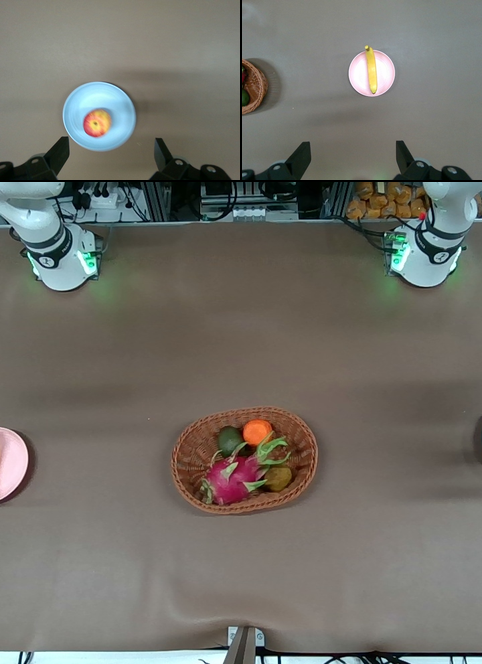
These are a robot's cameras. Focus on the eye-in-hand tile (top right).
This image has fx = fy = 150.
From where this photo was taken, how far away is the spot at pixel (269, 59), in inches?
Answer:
Depth: 25.8in.
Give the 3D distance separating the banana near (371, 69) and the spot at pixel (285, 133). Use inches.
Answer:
Close to 20.3in.
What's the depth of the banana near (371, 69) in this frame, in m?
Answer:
Its depth is about 0.583m.
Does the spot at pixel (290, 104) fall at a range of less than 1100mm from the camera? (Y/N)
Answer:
Y.
